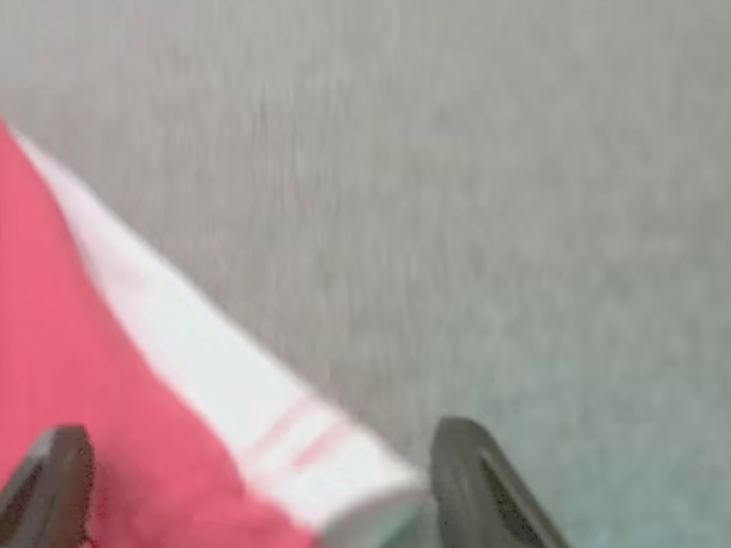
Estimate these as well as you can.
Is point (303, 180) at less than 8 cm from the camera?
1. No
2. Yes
1. No
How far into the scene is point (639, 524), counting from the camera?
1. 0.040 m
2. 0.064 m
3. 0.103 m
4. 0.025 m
3. 0.103 m
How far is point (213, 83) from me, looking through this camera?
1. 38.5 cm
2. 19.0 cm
2. 19.0 cm
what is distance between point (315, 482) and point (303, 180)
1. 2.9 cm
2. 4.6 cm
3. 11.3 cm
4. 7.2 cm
4. 7.2 cm
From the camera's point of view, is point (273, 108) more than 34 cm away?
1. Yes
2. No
2. No
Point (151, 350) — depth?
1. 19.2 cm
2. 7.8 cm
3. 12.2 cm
3. 12.2 cm
